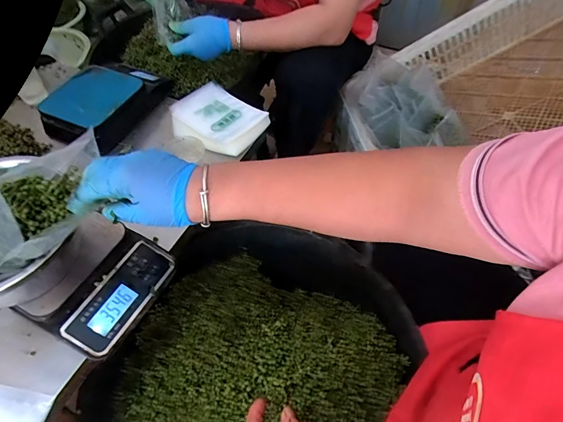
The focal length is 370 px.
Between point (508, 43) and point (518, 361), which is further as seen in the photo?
point (508, 43)

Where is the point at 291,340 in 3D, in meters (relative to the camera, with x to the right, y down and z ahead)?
(0.016, 0.200, 0.570)

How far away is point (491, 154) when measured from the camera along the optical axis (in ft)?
0.883

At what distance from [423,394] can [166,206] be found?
0.374 metres

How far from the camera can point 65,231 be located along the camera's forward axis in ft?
1.236

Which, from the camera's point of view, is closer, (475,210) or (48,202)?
(475,210)

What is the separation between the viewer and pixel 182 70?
2.800 ft

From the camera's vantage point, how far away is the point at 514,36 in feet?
3.211

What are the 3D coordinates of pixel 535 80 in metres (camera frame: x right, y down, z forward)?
(0.636, -0.328, 0.926)

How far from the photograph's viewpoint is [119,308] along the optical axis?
0.454 m

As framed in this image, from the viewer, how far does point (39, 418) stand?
0.398 m

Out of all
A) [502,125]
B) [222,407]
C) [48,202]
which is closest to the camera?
[48,202]

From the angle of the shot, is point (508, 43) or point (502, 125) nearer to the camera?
point (502, 125)

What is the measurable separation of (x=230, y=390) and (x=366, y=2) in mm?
913

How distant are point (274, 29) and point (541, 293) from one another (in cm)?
68.3

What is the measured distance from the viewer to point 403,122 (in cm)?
80.8

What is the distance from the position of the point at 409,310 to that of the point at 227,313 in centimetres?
28.2

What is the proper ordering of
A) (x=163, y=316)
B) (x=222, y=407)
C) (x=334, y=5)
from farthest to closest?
(x=334, y=5) > (x=163, y=316) > (x=222, y=407)

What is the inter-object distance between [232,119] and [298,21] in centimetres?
25.5

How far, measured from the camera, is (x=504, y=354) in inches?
9.93

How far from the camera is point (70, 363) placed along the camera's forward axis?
431 millimetres

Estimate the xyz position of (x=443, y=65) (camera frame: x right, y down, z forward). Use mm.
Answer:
(442, -397, 1011)

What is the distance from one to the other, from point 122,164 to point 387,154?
236 millimetres
